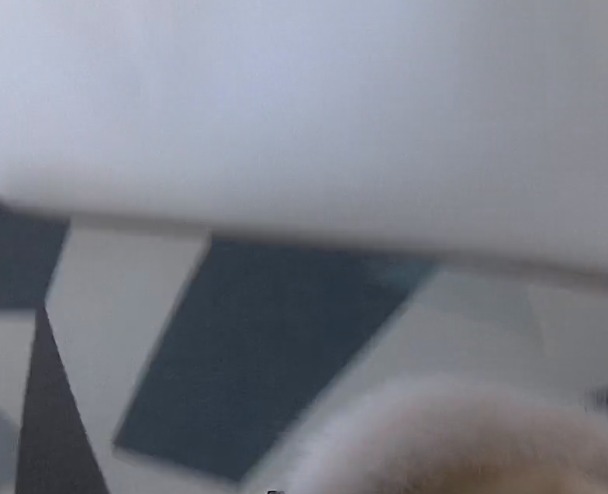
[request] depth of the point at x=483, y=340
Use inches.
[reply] ~8.7 in
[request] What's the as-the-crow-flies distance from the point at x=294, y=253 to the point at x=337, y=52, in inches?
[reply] ~4.2 in
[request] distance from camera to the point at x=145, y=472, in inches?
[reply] ~8.3 in
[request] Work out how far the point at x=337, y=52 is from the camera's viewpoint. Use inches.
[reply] ~8.0 in
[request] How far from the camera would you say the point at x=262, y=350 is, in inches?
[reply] ~9.4 in
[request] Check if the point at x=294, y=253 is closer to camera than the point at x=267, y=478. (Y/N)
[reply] N
